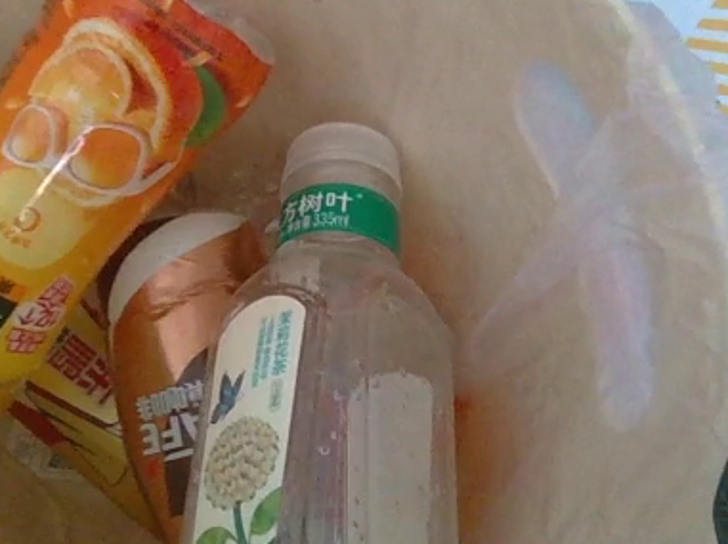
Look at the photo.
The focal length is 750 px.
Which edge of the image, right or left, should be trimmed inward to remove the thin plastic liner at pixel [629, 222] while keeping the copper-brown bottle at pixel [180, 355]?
Right.
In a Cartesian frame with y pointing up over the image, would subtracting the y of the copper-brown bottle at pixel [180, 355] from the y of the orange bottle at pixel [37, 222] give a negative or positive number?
Positive.
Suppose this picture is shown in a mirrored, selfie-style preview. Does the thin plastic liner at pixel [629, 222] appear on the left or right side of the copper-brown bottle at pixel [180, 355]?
Left.
